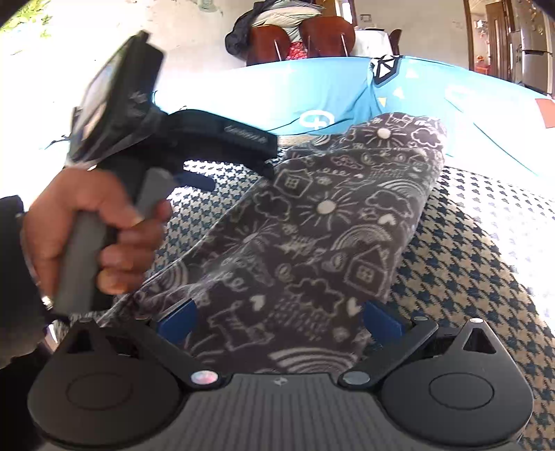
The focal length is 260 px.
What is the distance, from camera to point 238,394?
5.0cm

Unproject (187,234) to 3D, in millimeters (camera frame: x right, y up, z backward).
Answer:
(-122, 8, -328)

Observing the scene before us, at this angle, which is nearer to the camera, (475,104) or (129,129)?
(129,129)

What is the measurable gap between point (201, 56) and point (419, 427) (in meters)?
1.799

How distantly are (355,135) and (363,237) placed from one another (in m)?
0.206

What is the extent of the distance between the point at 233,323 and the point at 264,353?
0.030 m

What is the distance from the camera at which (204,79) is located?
22.44 inches

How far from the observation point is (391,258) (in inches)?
7.13

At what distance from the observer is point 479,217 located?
9.85 inches

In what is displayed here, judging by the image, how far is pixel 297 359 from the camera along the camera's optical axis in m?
0.141

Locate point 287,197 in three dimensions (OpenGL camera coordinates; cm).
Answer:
(0.8, 4.5, -26.6)

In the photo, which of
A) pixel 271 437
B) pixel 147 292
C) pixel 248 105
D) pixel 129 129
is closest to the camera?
pixel 271 437

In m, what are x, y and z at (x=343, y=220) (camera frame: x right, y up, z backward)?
(0.054, 0.017, -0.214)

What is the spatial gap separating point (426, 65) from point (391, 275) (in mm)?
403

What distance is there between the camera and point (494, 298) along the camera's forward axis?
0.576 feet

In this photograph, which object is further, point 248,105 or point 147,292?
point 248,105

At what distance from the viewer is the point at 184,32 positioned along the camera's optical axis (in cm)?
109.0

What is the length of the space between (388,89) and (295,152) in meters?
0.235

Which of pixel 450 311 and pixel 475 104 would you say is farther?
pixel 475 104

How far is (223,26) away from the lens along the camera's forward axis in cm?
131.1

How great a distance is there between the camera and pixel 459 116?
0.319m

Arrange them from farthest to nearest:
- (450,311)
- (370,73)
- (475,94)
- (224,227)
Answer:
1. (370,73)
2. (475,94)
3. (224,227)
4. (450,311)

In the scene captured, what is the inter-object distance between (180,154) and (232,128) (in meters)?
0.041
